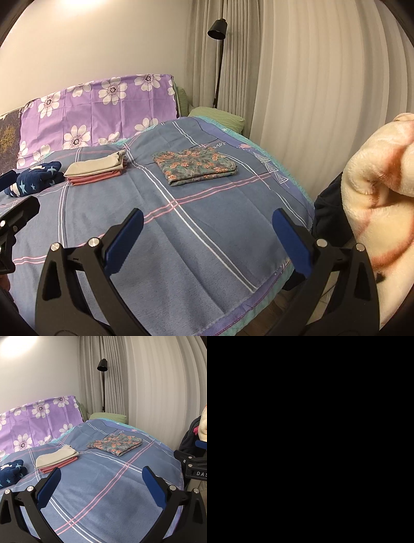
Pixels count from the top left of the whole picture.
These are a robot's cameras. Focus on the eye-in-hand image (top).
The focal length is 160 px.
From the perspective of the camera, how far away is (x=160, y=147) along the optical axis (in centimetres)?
74.3

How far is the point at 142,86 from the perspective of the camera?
111.1cm

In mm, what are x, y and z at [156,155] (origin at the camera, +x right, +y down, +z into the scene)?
(-218, -40, 663)

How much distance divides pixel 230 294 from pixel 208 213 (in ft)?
0.66

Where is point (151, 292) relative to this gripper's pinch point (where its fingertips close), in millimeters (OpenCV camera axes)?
(-93, 177, 60)

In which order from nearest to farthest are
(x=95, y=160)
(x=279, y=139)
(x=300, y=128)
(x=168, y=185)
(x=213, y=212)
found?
(x=213, y=212) < (x=168, y=185) < (x=95, y=160) < (x=300, y=128) < (x=279, y=139)

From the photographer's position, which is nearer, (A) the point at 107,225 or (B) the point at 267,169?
(A) the point at 107,225

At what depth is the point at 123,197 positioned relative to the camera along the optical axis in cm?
37.9

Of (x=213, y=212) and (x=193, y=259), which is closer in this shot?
(x=193, y=259)

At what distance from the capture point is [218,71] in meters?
1.11

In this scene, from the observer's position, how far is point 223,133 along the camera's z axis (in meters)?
0.82

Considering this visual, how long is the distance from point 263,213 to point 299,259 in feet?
1.14

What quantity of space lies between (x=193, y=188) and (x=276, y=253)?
276mm

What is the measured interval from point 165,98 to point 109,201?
3.566 ft

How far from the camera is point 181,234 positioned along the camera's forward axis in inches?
12.12

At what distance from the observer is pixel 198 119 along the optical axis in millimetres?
919

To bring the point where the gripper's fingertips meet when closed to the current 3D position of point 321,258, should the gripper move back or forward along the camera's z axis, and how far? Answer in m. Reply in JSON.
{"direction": "back", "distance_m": 0.078}

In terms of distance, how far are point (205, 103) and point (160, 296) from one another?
1.36 metres

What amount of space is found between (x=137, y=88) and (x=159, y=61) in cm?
41.3

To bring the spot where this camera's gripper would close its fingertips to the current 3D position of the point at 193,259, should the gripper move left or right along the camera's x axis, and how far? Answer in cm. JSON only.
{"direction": "left", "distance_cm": 2.7}

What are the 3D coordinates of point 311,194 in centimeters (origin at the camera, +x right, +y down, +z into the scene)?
(59.1, 16.7, 75.1)

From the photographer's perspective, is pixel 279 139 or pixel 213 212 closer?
pixel 213 212

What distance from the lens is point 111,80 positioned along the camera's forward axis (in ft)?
3.17

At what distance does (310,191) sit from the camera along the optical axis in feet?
2.46

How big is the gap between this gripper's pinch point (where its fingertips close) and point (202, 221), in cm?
23.4

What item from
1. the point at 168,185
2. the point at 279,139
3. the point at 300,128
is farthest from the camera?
the point at 279,139

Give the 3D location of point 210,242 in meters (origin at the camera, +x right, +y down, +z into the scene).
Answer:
(0.007, 0.161, 0.298)
